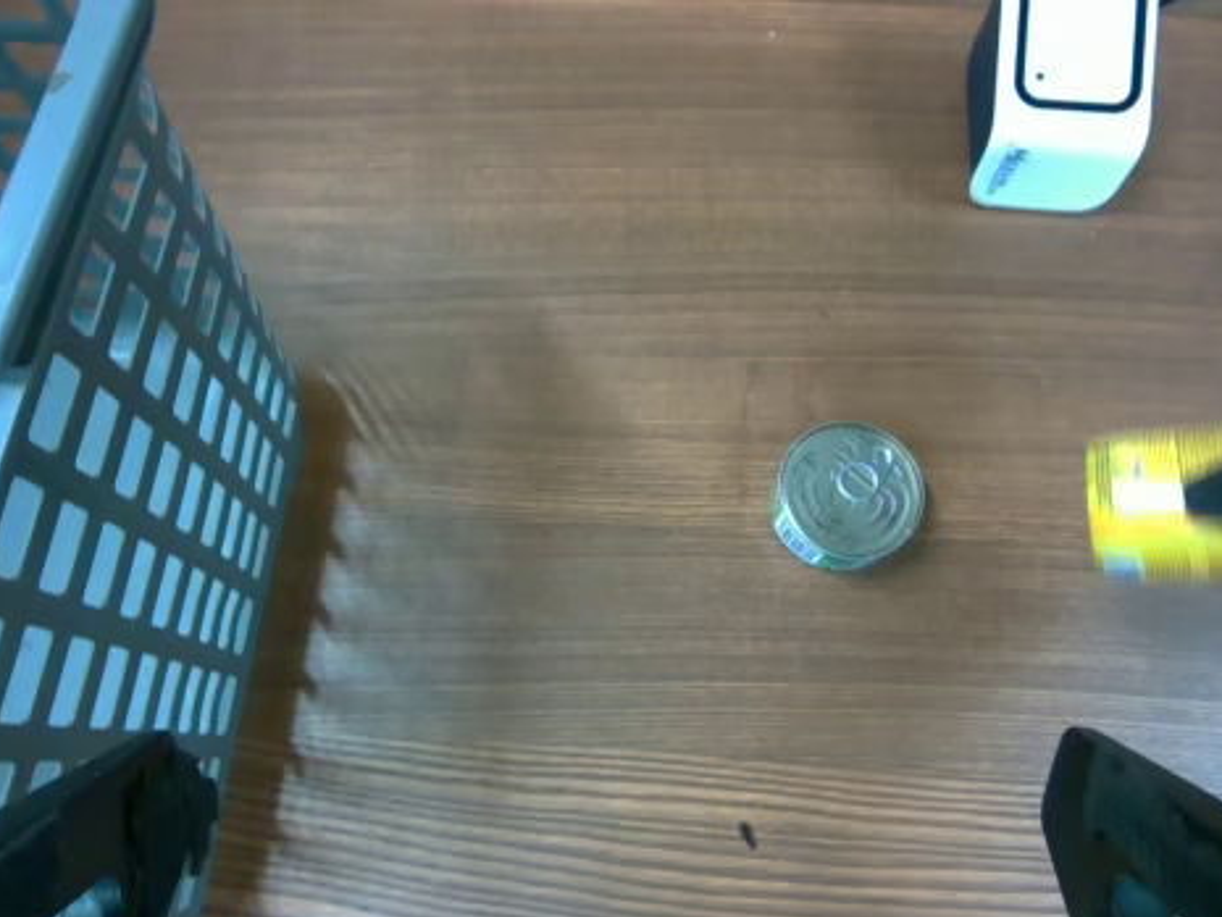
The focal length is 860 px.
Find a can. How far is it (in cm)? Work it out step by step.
Position in the image: (850, 476)
Edge pixels: (773, 497), (923, 497)
Size in the image = 923 - 773 = 150 px
Real size ≈ 7.7 cm
Distance from the camera = focal length × real size / size in the image = 860 × 7.7 / 150 = 44.1 cm
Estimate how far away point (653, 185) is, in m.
0.539
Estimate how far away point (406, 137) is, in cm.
55.2
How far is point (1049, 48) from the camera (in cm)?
47.9
